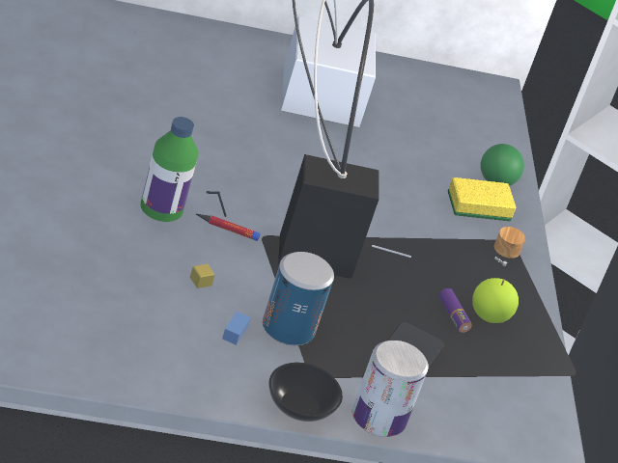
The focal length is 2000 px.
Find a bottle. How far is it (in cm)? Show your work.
Pixel: (170, 173)
Edge pixels: (150, 163), (192, 174)
Span in pixels = √((192 − 150)² + (174 − 163)²) = 43 px
Physical span ≈ 6.0 cm
Distance from the camera = focal length × physical span ÷ span in pixels = 2000 × 6.0 ÷ 43 = 279.1 cm
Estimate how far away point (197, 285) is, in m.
2.71
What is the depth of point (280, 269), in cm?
262.3
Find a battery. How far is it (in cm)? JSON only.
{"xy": [455, 311], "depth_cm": 278.5}
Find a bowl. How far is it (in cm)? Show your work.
Pixel: (304, 392)
Edge pixels: (270, 392), (341, 392)
Span in pixels = 341 − 270 = 71 px
Physical span ≈ 9.2 cm
Distance from the camera = focal length × physical span ÷ span in pixels = 2000 × 9.2 ÷ 71 = 259.2 cm
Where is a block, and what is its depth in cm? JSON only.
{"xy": [236, 328], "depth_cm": 264.6}
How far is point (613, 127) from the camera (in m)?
3.98
